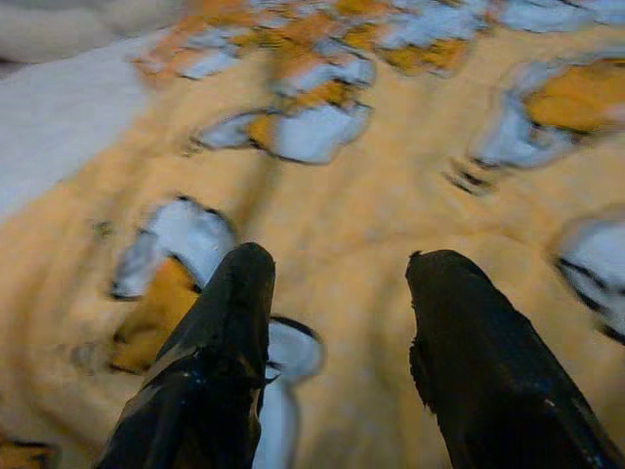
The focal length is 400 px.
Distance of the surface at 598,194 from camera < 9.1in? No
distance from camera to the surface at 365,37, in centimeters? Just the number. 64.4
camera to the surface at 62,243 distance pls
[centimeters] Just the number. 38.5
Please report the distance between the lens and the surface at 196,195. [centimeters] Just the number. 37.2
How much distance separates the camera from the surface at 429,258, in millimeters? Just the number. 98
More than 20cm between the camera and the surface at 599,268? Yes
